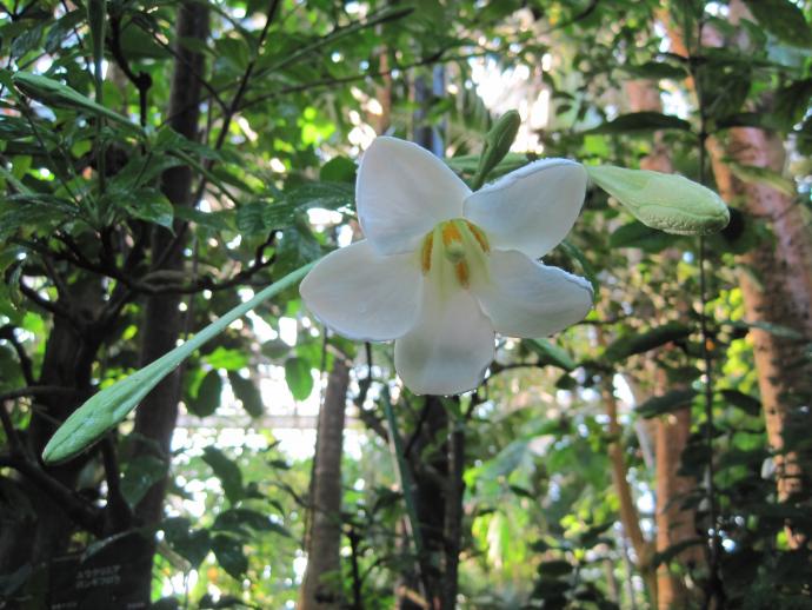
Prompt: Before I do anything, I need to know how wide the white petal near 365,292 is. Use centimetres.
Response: Approximately 3.1 cm.

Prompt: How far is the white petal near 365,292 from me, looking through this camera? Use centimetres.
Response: Depth: 34.3 cm.

